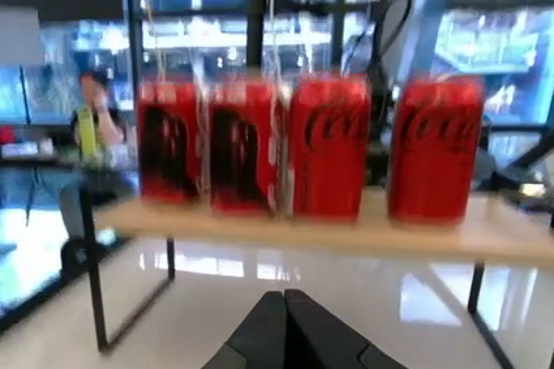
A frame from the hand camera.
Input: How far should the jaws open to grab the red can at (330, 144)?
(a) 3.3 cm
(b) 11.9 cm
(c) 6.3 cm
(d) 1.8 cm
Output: c
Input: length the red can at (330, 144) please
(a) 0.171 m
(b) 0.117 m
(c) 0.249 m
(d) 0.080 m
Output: b
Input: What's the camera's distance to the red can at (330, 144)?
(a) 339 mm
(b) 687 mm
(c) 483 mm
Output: a
